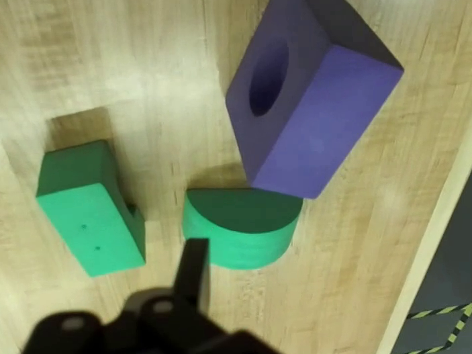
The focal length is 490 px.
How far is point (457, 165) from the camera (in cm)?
36.4
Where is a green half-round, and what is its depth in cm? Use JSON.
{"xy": [245, 240], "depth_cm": 30.5}
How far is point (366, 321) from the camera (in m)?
0.495
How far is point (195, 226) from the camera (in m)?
0.315
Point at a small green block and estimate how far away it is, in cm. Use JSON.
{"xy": [95, 222], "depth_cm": 27.7}
